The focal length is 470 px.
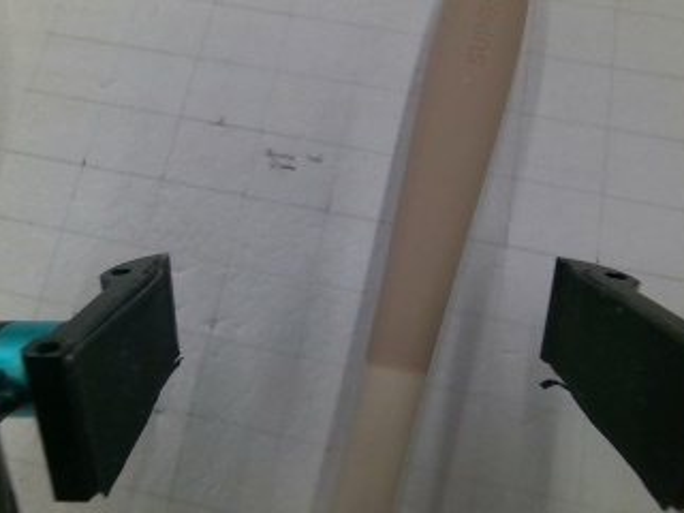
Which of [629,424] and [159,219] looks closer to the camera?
[629,424]

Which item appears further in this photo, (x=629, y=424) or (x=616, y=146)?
(x=616, y=146)

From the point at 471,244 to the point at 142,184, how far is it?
9.2 centimetres

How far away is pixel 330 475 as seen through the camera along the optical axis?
11.3cm

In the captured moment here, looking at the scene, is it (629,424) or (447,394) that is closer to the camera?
(629,424)

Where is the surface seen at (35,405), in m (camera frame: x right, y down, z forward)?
(-0.041, 0.020, 0.060)

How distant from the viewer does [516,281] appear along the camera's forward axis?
0.12m

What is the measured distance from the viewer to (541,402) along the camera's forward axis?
0.387ft

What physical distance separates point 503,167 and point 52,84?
0.438 feet

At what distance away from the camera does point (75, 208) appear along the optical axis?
0.12 meters

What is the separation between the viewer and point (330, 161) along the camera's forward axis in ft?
0.43

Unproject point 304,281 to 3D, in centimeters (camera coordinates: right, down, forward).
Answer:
(-1.0, 0.6, 12.3)

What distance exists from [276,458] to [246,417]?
1.2 centimetres

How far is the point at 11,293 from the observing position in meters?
0.12

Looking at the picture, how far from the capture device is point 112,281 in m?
0.08

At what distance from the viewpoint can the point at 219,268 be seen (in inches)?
4.82

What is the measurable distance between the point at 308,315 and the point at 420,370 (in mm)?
31
